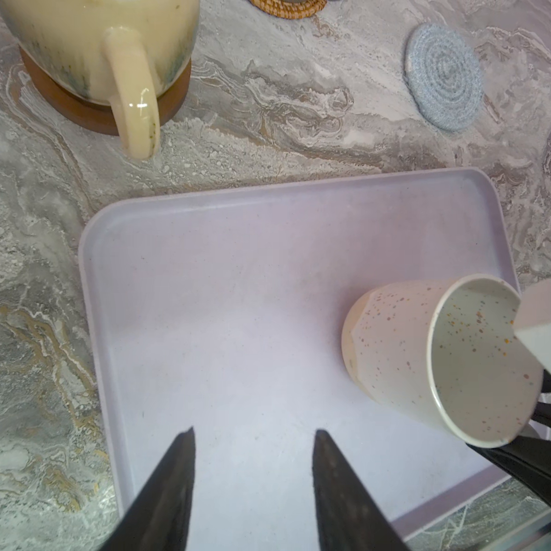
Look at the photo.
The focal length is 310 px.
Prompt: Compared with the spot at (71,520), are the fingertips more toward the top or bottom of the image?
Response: top

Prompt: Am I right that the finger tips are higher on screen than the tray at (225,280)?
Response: no

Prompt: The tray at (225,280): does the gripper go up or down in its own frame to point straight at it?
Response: down

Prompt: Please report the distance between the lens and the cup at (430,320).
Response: 17.0 centimetres

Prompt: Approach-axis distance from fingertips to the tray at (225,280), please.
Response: 13.7 centimetres

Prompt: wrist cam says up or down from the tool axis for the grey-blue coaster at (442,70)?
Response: up

